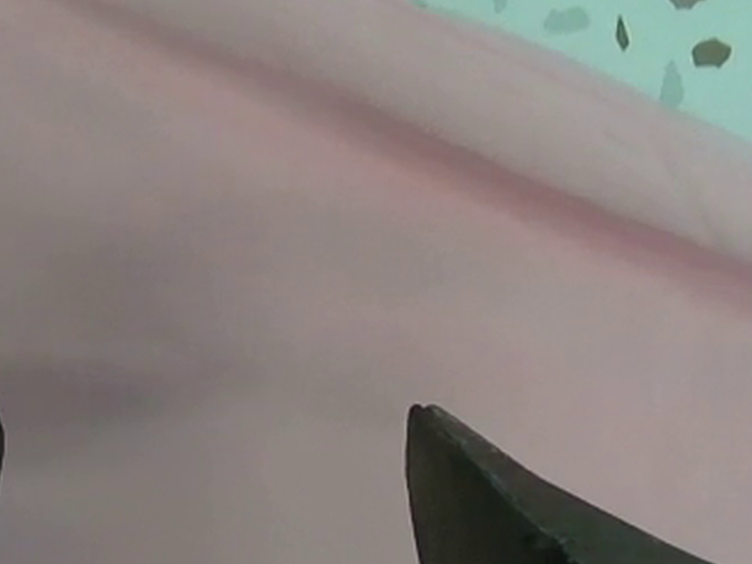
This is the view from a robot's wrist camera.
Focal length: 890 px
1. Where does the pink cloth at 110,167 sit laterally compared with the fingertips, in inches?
For the pink cloth at 110,167: 0.9 inches to the left.
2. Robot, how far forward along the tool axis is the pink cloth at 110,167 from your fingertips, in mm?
Approximately 76 millimetres.
